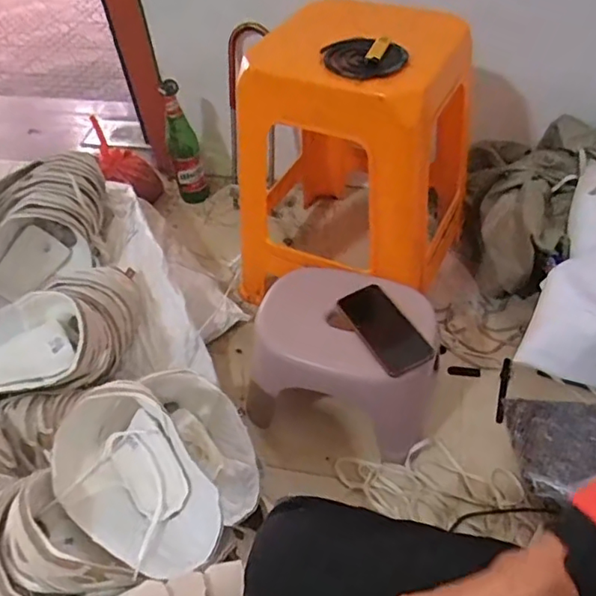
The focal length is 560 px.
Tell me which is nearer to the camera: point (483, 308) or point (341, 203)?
point (483, 308)

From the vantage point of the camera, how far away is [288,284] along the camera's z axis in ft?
2.914

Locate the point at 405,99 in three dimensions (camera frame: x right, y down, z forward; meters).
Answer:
(0.146, -0.269, 0.754)

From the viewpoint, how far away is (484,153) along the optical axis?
124.4cm

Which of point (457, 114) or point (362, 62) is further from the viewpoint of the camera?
point (457, 114)

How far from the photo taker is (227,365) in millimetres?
1043

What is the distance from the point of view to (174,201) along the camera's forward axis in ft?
4.615

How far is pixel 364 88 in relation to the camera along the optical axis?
754 millimetres

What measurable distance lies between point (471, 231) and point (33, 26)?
2193 mm

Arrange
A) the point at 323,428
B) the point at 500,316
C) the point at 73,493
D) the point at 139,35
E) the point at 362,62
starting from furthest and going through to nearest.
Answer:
the point at 139,35 → the point at 500,316 → the point at 323,428 → the point at 362,62 → the point at 73,493

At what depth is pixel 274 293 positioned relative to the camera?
0.868 meters

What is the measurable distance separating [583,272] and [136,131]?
4.007 feet

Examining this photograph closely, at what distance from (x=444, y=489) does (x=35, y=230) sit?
33.51 inches

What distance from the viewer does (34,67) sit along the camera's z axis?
2.125 m

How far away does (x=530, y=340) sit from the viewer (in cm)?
89.5

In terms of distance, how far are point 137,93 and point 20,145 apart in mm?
624

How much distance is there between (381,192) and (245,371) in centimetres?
42.4

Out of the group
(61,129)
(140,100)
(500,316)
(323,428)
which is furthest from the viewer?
(61,129)

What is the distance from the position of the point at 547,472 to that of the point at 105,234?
0.920 m

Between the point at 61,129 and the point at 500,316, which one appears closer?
the point at 500,316

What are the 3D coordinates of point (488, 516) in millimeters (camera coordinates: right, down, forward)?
(283, 324, 812)

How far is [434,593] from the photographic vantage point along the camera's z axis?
1.167 ft

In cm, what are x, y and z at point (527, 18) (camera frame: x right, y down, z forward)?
(45.1, -54.9, 108.7)
